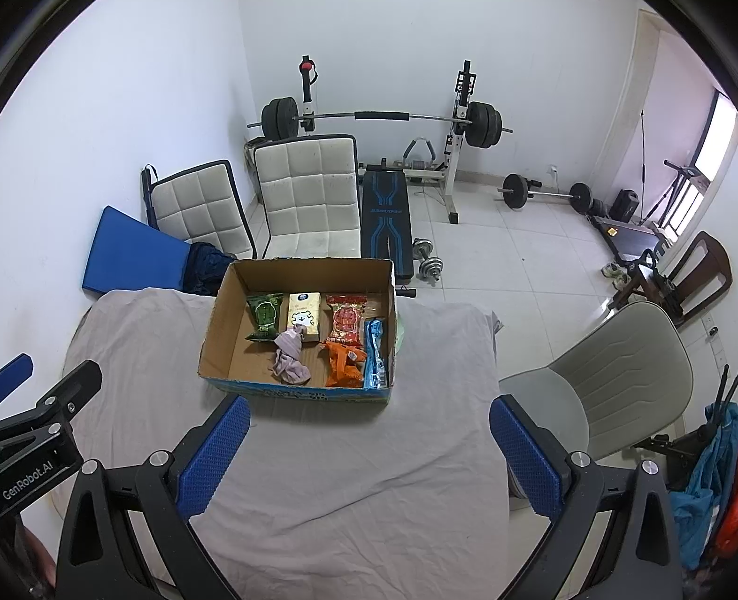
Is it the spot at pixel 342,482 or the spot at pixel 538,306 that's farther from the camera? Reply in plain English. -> Of the spot at pixel 342,482 and the spot at pixel 538,306, the one sitting further away is the spot at pixel 538,306.
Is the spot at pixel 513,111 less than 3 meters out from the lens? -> Yes.
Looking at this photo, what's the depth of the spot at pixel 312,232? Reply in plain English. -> The camera is separated from the spot at pixel 312,232 by 1.19 meters.
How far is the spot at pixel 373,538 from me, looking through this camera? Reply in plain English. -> The camera depth at the spot at pixel 373,538 is 0.35 meters.
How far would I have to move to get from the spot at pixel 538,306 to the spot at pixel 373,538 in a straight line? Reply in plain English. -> The estimated distance from the spot at pixel 373,538 to the spot at pixel 538,306 is 1.54 meters.
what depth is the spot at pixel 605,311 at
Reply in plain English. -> From the lens, the spot at pixel 605,311 is about 1.46 meters away.
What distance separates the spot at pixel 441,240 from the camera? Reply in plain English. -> The spot at pixel 441,240 sits 1.76 meters from the camera.
